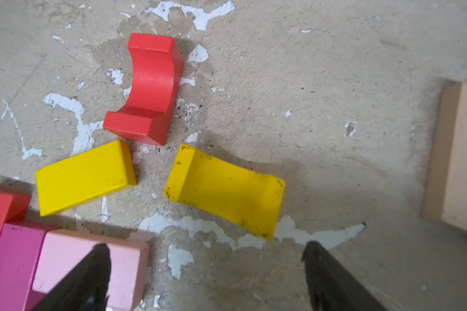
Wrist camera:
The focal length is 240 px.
Prompt: Does nudging the yellow arch block near (x=242, y=195) toward the right edge of the picture mean closing in on the red arch block near (x=141, y=120) sideways?
1. yes
2. no
Response: 2. no

Prompt: If you pull the plain tan wooden block near (x=465, y=178) toward the centre of the photo, on which side of it are you, left or right?
1. right
2. left
Response: 2. left

Prompt: For a narrow frame that holds only half the photo, right or left, which half should go in so the plain tan wooden block near (x=465, y=178) is included?
1. left
2. right
Response: 2. right

Prompt: Counting pixel columns from the left edge, does the red arch block near (x=141, y=120) sit in a higher-numbered column than the yellow arch block near (x=242, y=195)?
1. yes
2. no
Response: 2. no

